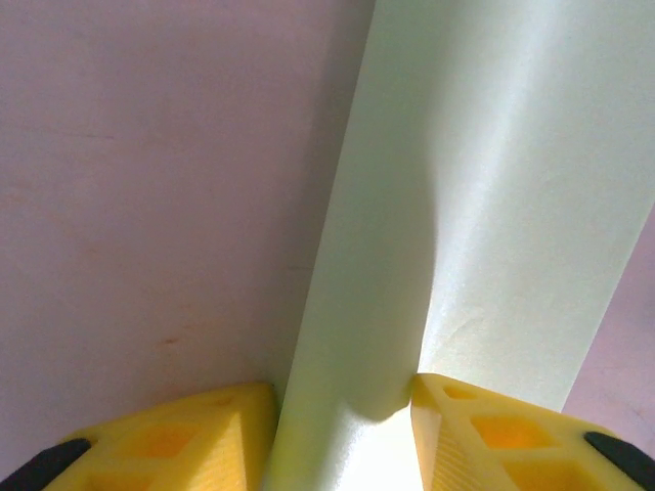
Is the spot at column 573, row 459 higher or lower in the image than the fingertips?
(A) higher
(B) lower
(B) lower
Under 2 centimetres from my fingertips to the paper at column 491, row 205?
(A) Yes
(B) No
(B) No
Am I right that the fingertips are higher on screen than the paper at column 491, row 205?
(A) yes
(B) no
(B) no
